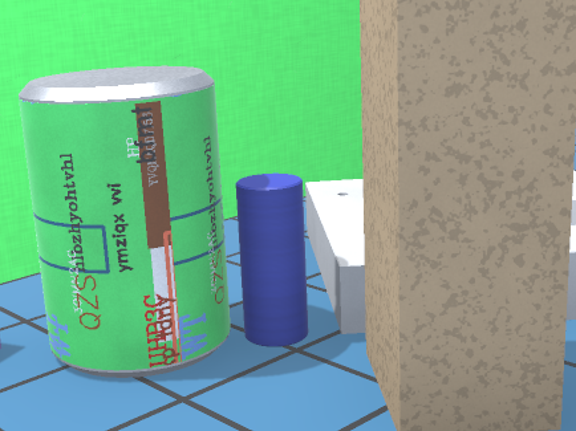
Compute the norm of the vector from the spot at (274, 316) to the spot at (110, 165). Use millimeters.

92 millimetres

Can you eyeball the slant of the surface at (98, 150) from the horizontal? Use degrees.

90 deg

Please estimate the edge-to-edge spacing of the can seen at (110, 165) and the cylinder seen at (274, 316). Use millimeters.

6 millimetres

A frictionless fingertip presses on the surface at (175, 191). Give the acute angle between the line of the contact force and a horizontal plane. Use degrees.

0 deg

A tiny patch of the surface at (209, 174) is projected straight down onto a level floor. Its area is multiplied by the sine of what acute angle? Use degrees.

0 deg

